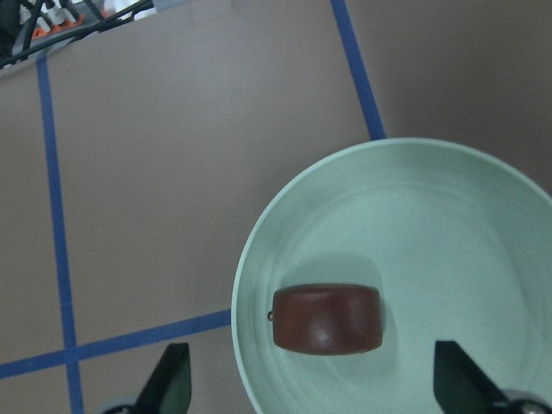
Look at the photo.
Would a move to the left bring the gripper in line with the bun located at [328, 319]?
No

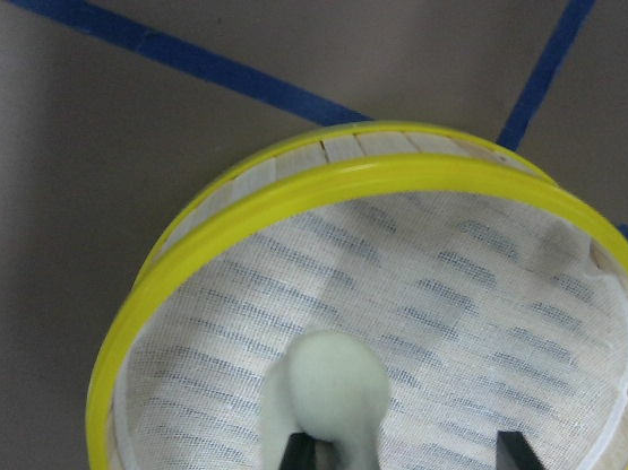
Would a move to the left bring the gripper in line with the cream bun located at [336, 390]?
Yes

